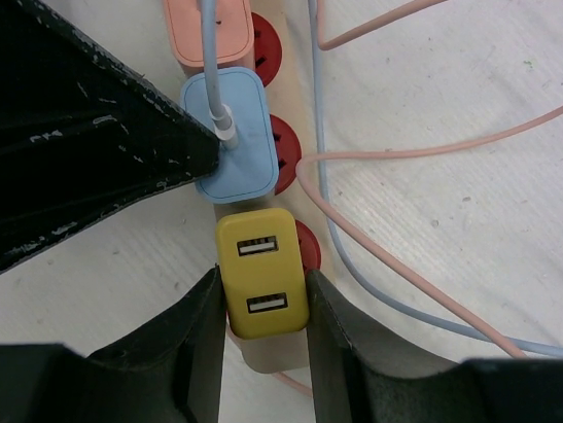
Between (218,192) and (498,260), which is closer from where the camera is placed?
(218,192)

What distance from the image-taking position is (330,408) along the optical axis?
0.087 m

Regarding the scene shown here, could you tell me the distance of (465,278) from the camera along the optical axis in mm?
196

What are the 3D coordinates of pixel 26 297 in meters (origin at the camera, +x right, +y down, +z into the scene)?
(-0.135, 0.046, 0.207)

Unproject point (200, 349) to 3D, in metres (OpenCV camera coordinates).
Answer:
(-0.018, 0.031, 0.089)

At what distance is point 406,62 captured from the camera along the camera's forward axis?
200 mm

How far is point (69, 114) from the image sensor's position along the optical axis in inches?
3.50

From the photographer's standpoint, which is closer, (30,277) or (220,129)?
(220,129)

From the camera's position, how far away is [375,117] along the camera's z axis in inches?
7.87

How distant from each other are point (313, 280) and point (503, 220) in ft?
0.387

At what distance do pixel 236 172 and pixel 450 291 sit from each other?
0.129 metres

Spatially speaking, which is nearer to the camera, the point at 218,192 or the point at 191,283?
the point at 218,192

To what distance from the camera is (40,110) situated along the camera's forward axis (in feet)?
0.279

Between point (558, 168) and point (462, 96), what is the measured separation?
0.057 m

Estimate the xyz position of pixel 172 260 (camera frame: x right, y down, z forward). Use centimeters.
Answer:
(-5.5, 2.5, 20.3)

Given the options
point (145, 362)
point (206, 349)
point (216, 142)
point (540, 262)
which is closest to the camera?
point (145, 362)

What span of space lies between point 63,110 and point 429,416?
0.294 ft

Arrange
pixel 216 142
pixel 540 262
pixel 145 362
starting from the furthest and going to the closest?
pixel 540 262 → pixel 216 142 → pixel 145 362

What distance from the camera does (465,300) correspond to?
0.196 meters

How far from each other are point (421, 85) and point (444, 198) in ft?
0.181

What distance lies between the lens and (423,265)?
0.647 feet

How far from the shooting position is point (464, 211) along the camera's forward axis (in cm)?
19.7

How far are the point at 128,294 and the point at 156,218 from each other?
42 mm
